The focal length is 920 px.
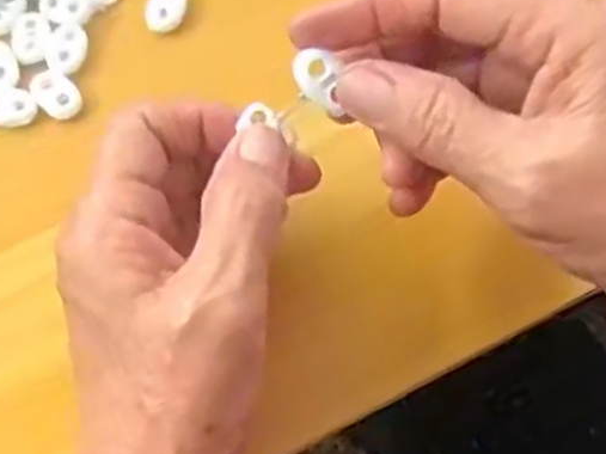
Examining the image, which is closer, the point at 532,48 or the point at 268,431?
the point at 532,48

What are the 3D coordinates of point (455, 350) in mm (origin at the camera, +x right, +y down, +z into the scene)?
(51, 42, 314)

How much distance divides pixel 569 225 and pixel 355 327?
10.0 centimetres

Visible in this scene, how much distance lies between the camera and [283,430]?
0.999ft

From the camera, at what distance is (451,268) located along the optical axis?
0.326 meters

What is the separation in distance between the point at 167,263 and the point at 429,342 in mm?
104

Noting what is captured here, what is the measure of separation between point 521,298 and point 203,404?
12.6 centimetres

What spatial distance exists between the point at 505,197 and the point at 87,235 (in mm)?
114

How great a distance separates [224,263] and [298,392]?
0.086 meters

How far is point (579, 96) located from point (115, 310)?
0.446 ft

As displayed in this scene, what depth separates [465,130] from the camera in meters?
0.252

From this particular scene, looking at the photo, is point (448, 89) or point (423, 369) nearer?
point (448, 89)

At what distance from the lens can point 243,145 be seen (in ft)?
0.887

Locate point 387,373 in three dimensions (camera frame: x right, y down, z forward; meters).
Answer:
(0.029, 0.050, 0.315)

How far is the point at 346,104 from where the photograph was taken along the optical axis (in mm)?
275

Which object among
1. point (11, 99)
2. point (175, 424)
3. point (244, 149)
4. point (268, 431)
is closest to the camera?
point (175, 424)

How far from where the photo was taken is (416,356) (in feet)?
1.035

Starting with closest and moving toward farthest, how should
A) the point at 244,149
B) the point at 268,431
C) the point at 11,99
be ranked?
1. the point at 244,149
2. the point at 268,431
3. the point at 11,99

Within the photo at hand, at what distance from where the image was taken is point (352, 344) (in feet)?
1.053

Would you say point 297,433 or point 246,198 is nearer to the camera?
point 246,198

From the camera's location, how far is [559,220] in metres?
0.245

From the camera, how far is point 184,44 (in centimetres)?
36.9

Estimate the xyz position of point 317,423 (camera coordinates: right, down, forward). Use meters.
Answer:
(0.005, 0.065, 0.306)
